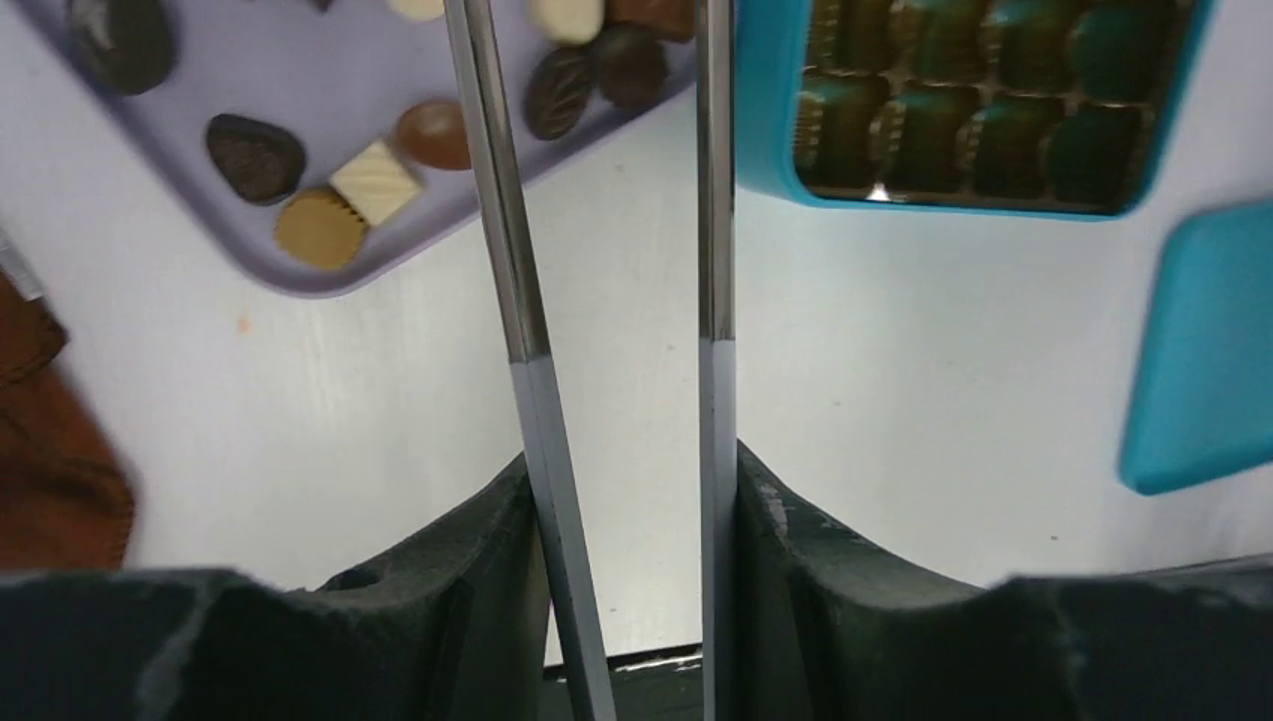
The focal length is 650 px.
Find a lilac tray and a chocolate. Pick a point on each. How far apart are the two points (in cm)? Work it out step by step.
Lilac tray: pixel (320, 74), depth ≈ 23.3 cm
Chocolate: pixel (559, 90), depth ≈ 24.3 cm
Difference across the image ≈ 8.5 cm
Depth difference = 24.3 - 23.3 = 1.0 cm
Straight-line distance = √(difference across the image² + depth difference²) = √(8.5² + 1.0²) = 8.6 cm
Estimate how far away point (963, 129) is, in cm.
26.6
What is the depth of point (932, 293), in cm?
34.0
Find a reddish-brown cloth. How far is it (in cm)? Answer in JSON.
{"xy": [63, 488], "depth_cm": 25.1}
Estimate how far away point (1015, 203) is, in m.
0.272
